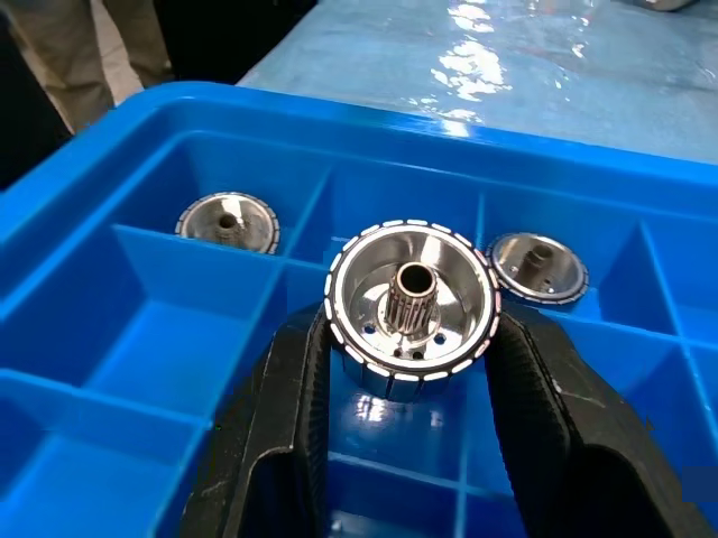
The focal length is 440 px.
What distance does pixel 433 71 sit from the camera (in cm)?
30.4

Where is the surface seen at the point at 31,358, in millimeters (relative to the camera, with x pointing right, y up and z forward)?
(-81, -21, 109)

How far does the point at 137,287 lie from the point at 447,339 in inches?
4.17

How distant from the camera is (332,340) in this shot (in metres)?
0.088

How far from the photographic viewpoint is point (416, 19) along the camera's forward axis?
1.255ft

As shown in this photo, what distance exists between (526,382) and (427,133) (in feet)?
0.289

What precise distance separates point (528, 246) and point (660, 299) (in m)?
0.039

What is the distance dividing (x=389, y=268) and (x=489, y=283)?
2.3 cm

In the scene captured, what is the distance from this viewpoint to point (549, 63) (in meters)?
0.329

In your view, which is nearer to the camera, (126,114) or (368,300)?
(368,300)

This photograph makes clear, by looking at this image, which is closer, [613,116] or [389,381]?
[389,381]

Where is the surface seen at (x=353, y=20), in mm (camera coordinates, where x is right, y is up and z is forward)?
(-2, 213, 370)

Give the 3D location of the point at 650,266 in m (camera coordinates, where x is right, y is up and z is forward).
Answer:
(0.088, 0.002, 0.132)

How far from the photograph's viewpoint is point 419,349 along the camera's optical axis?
0.089m

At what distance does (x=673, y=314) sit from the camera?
0.395 ft

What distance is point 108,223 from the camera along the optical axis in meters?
0.128

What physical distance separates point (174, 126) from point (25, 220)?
0.059 meters

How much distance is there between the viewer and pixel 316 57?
12.14 inches

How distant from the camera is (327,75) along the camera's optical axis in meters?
0.288

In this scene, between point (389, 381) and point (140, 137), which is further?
point (140, 137)

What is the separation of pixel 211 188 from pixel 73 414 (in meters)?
0.089

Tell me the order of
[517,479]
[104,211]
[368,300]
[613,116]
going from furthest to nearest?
[613,116] > [104,211] > [368,300] > [517,479]

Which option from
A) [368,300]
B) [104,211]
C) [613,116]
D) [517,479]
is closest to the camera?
[517,479]
